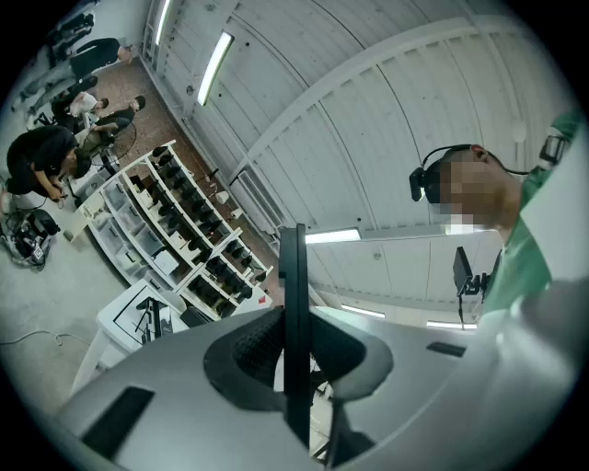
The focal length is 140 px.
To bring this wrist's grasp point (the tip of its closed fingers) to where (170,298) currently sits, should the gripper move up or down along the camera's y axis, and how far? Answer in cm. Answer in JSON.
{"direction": "down", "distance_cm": 48.5}

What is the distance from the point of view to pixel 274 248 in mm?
3674

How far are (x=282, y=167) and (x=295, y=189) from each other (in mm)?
467

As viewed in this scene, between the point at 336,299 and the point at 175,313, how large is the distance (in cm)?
465.8

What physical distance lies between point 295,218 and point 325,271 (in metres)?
1.827

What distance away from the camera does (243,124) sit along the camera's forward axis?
6.680 ft

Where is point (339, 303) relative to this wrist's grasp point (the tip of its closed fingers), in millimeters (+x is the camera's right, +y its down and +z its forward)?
(1584, 2255, 4416)

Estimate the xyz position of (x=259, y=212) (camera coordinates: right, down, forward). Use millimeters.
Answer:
(-746, -545, 3004)

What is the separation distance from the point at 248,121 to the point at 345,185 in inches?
78.51

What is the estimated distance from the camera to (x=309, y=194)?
7.794 ft

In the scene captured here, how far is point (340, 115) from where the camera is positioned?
1.269 meters

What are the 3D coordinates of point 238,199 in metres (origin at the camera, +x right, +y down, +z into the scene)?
(-1.311, -0.920, 3.142)

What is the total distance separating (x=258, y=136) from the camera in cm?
208.4

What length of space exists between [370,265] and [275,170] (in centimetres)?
264.7

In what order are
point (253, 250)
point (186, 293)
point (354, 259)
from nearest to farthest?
point (186, 293) < point (354, 259) < point (253, 250)

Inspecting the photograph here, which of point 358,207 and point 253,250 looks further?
point 253,250

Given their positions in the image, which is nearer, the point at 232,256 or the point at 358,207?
the point at 358,207

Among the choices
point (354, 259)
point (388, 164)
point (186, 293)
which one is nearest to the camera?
point (388, 164)

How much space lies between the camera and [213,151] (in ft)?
9.808

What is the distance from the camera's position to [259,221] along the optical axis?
3250 mm

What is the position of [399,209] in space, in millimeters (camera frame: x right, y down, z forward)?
(1436, -386, 1610)

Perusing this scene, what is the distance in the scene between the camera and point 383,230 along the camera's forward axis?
194.5 cm

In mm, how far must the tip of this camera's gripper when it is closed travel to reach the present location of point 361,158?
1930

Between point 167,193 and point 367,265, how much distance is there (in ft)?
12.903

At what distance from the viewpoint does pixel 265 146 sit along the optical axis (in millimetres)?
2132

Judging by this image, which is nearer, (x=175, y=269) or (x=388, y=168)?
(x=388, y=168)

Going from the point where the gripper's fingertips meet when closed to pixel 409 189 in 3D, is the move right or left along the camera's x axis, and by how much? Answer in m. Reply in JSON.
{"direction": "right", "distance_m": 1.413}
